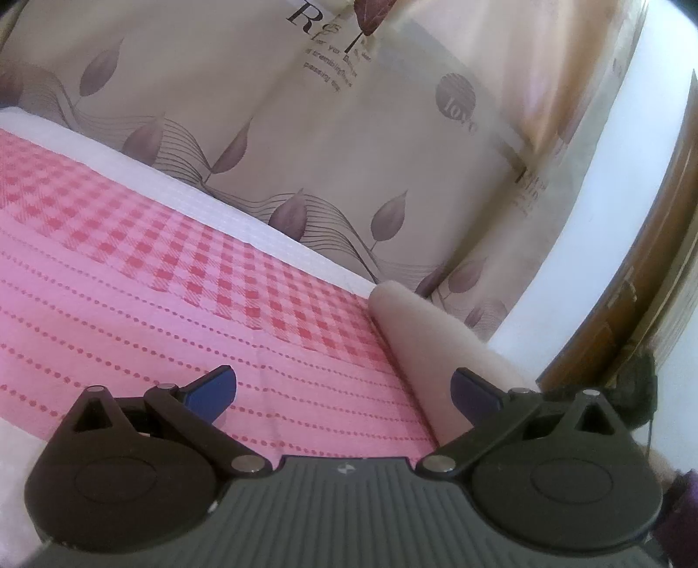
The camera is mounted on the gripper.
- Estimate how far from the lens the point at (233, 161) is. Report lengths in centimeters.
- Around 38.3 cm
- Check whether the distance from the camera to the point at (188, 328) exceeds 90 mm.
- Yep
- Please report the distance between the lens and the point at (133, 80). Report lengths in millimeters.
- Around 297 mm
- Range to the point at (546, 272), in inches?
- Around 26.1 in
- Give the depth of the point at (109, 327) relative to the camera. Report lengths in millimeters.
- Around 140 mm
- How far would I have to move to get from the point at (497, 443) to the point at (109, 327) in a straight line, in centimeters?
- Around 17.9 cm
